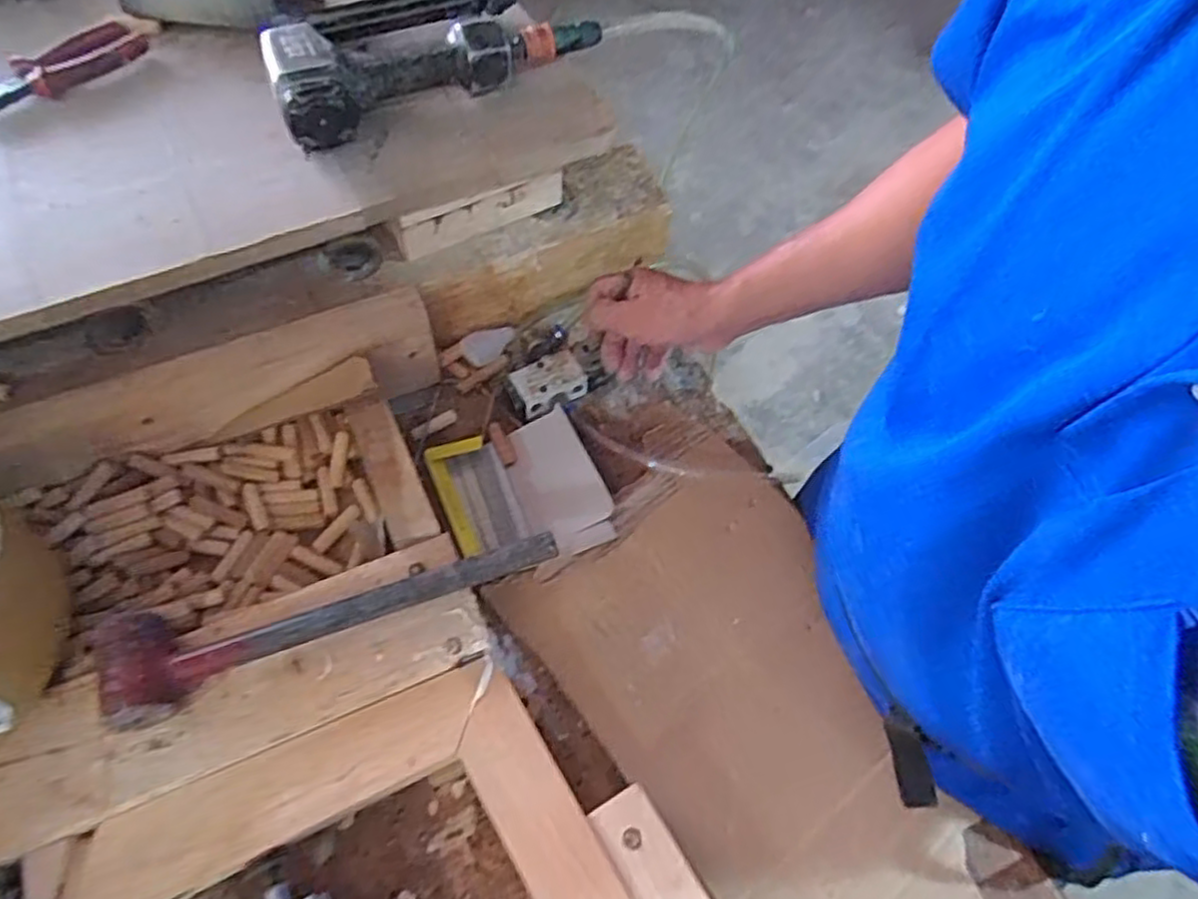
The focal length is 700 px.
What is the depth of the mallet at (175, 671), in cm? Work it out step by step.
Endpoints: (92, 645), (556, 557)
Physical span: about 33.3 cm
Span in the image = sqrt((556 - 92)^2 + (645 - 557)^2) = 472 px
Distance = focal length * physical span / span in the image = 700 * 33.3 / 472 = 49.4 cm
